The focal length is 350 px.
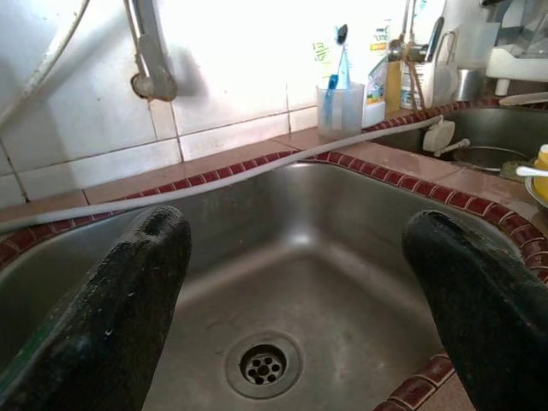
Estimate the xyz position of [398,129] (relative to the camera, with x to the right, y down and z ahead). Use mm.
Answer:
(198, -125, 555)

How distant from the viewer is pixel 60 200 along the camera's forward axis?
39.7cm

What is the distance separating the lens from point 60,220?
1.164 feet

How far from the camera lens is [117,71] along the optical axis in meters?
0.404

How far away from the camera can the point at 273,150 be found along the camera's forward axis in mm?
508

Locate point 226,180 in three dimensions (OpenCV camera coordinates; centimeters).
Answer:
(-6.1, -3.3, 42.9)

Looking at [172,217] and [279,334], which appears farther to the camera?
[279,334]

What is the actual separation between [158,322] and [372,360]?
1.162 ft

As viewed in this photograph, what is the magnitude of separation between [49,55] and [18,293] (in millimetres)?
229

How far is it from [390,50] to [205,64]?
38.4 centimetres

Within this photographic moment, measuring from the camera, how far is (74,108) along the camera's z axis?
0.392m

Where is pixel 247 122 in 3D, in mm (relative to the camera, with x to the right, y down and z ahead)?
(-44, -129, 529)

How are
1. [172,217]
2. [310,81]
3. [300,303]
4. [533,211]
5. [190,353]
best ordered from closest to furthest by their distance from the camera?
[172,217], [533,211], [190,353], [300,303], [310,81]

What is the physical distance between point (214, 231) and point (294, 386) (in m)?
0.208

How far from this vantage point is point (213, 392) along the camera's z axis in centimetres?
35.4

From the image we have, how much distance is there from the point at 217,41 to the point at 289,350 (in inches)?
15.87

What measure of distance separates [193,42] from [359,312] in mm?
404

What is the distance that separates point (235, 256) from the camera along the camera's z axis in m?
0.488

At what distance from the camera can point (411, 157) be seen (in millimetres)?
451

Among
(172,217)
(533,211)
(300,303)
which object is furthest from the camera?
(300,303)

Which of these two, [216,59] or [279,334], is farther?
[216,59]

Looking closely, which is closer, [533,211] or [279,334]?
[533,211]

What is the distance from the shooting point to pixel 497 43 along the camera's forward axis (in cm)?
69.5
